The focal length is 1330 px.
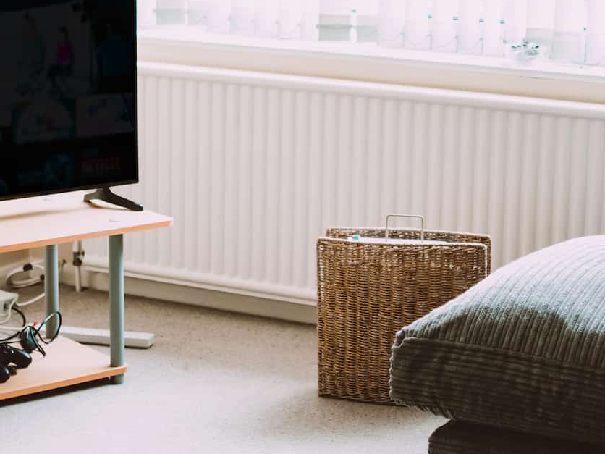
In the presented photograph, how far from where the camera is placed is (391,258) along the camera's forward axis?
10.9ft

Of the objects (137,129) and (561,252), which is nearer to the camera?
(561,252)

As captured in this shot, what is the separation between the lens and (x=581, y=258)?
2914mm

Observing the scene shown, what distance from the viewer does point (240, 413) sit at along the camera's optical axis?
3.35 m

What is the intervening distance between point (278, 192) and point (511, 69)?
2.58 ft

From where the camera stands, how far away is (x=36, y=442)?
10.3ft

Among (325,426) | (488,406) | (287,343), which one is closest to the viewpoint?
(488,406)

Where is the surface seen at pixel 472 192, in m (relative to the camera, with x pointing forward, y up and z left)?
(3.71, 0.09, -0.47)

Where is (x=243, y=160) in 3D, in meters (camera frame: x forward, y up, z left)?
(3.98, 0.20, 0.18)

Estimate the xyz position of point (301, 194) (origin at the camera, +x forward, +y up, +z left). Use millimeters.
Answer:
(3931, 96, 3)

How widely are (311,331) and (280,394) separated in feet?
1.78

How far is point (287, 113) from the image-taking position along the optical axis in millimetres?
3885

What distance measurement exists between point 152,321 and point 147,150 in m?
0.53

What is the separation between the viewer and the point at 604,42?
3620 millimetres

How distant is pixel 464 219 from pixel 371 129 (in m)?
0.37

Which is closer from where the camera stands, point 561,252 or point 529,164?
point 561,252

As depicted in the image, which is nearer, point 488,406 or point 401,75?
point 488,406

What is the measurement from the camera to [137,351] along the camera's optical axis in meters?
3.78

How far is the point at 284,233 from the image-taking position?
3989 millimetres

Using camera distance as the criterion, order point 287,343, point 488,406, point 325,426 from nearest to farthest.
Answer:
point 488,406 → point 325,426 → point 287,343

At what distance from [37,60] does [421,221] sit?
1.16 metres

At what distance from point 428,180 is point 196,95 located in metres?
0.77

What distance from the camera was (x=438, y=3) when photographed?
12.4ft
